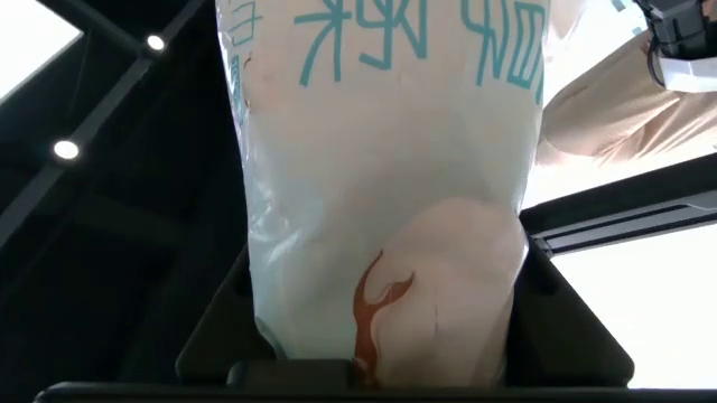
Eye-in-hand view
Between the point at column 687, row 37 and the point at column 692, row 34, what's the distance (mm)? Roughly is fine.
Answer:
roughly 6 millimetres
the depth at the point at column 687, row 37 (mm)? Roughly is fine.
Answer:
Somewhere near 436 millimetres.
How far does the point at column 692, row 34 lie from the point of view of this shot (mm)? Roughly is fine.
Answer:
Its depth is about 434 millimetres.
